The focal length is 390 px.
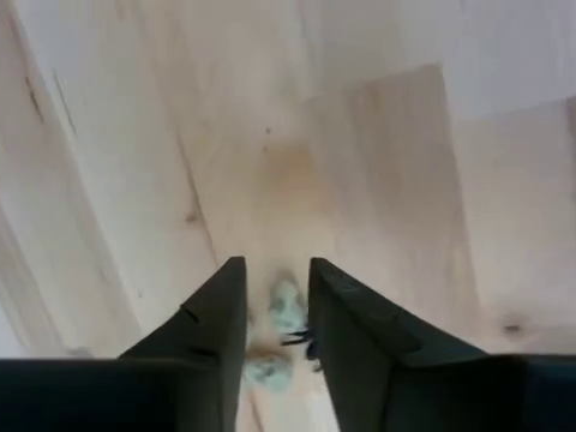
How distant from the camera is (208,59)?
0.127m

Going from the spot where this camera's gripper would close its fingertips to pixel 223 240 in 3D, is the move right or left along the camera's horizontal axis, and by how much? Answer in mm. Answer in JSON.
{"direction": "left", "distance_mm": 24}

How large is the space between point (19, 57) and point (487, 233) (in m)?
0.176

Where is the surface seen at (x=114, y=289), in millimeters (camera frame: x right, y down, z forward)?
(-74, 31, 159)

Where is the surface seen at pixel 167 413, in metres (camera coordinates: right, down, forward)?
(-0.011, 0.019, 0.036)

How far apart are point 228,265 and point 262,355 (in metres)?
0.072

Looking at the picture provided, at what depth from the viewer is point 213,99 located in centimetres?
13.0

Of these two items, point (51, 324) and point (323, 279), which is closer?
point (323, 279)

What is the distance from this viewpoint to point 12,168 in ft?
0.489

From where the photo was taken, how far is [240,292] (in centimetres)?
8.5

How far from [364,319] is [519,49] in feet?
0.306

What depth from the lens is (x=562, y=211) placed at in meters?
0.127

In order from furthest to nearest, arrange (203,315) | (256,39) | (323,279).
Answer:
(256,39), (323,279), (203,315)

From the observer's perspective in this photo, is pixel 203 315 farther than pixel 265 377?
No

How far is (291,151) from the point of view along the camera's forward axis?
0.132 m

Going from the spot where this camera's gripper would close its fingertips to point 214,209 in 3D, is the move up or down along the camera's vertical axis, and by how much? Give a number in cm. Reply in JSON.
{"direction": "up", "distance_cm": 2.0}

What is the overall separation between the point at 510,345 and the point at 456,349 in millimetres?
96

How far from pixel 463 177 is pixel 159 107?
10.3 centimetres

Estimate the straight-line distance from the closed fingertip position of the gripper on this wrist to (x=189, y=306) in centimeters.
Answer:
4.0

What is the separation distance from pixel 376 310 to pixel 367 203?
0.203ft

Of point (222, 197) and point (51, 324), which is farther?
point (51, 324)

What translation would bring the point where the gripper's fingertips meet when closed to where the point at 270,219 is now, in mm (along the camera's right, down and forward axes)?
(-6, -16, 30)

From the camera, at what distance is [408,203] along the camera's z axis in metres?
0.132

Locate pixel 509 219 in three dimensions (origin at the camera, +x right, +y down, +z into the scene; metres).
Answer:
(0.069, 0.001, 0.129)

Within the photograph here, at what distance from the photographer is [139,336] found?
0.165m

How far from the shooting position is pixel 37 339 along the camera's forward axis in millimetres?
174

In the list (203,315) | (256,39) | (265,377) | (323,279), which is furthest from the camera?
(265,377)
